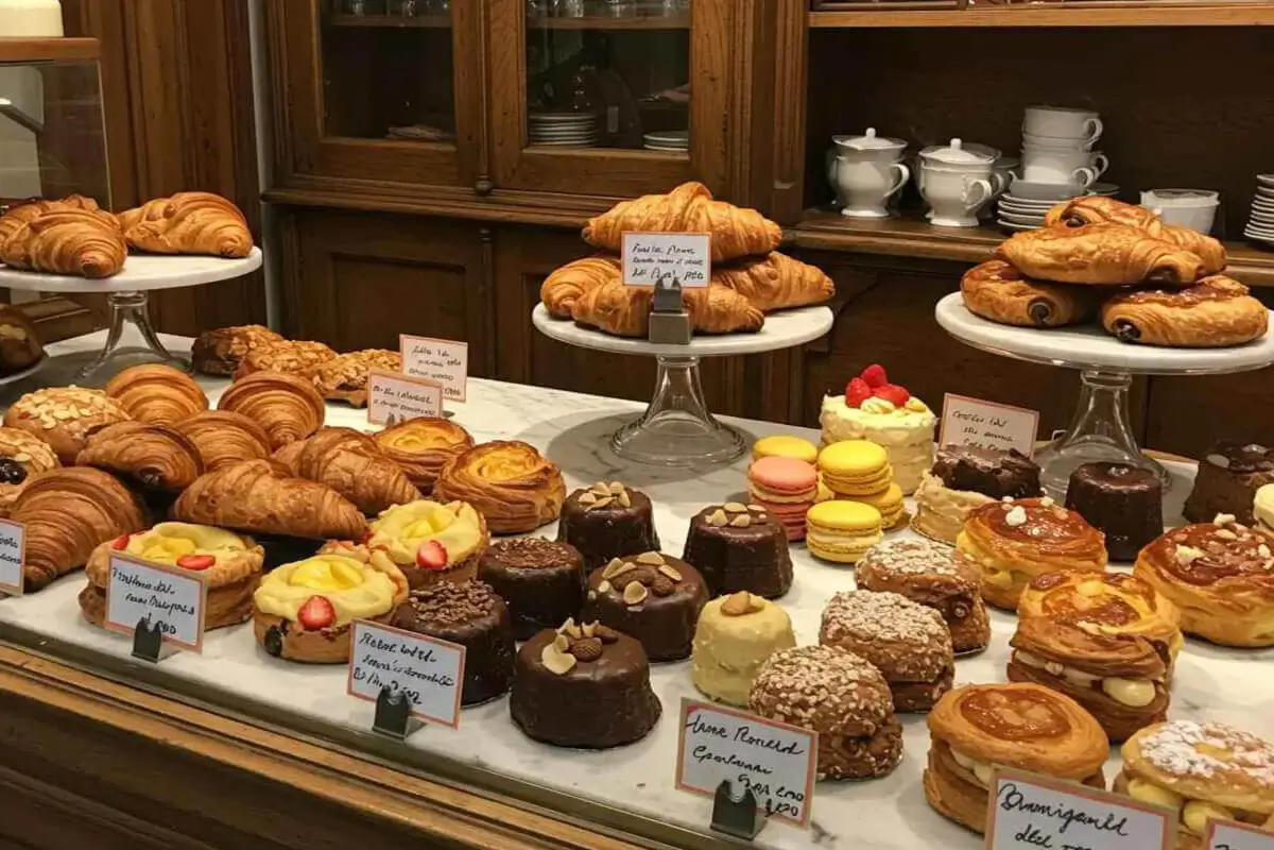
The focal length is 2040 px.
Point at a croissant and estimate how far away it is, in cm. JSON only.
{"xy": [1100, 255], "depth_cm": 152.8}
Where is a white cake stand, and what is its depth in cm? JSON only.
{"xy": [682, 384], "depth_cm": 170.9}
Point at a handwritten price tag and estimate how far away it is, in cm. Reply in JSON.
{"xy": [747, 759], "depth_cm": 108.3}
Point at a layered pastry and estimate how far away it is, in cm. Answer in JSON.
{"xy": [1006, 743], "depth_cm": 106.8}
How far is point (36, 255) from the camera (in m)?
1.768
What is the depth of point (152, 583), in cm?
127.1
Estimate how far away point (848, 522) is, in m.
1.397
